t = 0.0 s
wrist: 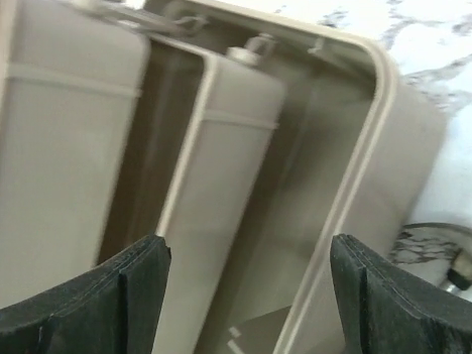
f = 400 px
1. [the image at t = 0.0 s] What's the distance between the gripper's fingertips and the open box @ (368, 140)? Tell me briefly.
Approximately 63 millimetres.
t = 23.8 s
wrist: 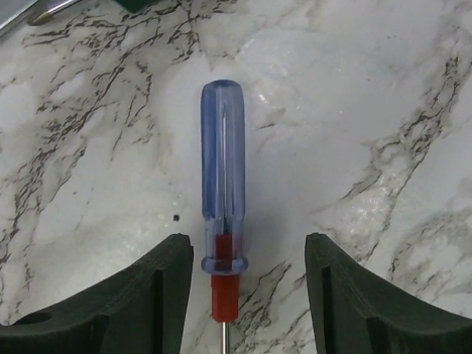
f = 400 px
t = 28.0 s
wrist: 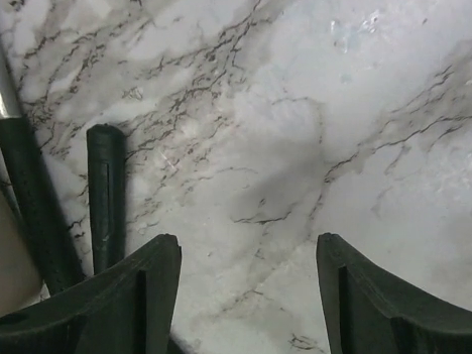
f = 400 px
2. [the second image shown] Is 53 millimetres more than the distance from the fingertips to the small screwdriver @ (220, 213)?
yes
